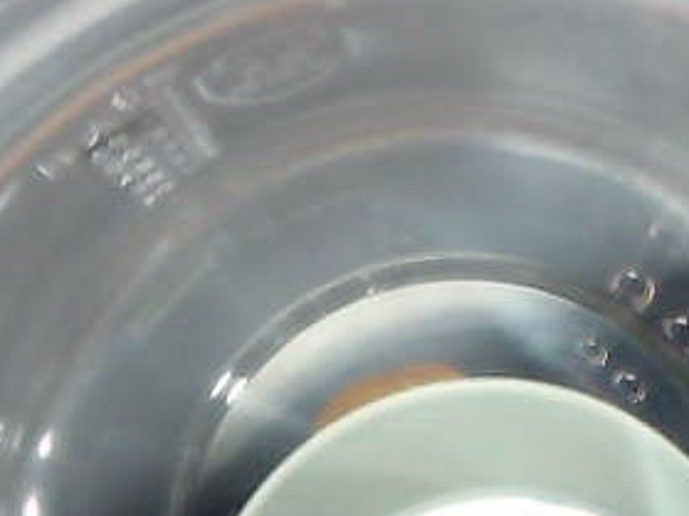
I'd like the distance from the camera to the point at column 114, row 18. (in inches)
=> 7.0
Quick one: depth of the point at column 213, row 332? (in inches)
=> 9.9
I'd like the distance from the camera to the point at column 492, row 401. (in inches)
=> 4.7
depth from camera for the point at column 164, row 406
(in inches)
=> 10.1
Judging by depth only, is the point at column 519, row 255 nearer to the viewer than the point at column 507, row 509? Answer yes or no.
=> no
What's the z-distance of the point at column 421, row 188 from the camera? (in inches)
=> 9.3
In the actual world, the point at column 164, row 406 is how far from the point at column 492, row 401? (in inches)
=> 5.9
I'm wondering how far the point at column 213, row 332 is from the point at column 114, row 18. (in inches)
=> 3.6
